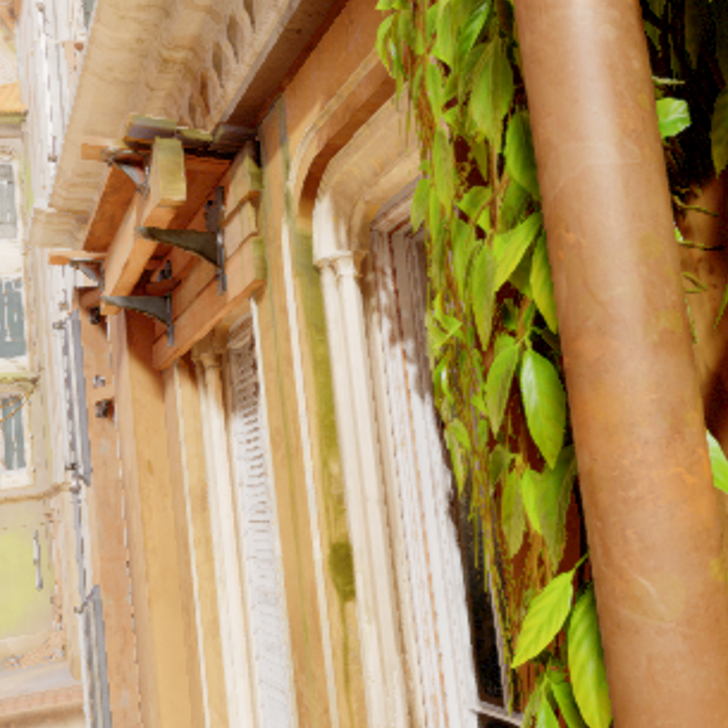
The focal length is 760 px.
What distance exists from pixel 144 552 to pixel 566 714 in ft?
16.4

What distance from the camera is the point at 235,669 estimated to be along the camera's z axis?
5001 mm

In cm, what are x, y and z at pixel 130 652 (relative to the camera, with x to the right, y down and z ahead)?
(-190, 244, 671)

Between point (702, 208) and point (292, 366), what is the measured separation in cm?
261

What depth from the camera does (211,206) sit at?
13.9 feet

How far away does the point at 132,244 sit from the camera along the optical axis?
170 inches

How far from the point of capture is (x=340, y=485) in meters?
3.28

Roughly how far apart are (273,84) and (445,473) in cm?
182

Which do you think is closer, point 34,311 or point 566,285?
point 566,285

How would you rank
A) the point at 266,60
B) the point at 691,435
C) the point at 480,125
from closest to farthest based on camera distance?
the point at 691,435 < the point at 480,125 < the point at 266,60

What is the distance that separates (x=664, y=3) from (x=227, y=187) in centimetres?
323

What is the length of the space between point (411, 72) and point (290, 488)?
2.41 m

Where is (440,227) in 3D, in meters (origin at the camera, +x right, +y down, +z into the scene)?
(0.15, -0.25, 1.42)

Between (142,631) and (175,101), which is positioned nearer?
(175,101)

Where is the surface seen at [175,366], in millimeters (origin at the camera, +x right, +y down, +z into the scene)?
(-1228, 30, 5448)

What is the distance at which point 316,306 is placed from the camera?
11.1 ft

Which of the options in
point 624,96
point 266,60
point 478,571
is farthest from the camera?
point 266,60

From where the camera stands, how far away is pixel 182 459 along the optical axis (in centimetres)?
536

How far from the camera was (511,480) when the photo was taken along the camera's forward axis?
1.15 meters

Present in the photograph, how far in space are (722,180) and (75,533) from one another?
68.4 feet

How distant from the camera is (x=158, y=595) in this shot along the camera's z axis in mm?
5575

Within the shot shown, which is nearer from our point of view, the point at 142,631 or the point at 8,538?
the point at 142,631

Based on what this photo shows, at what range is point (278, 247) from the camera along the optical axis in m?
3.60
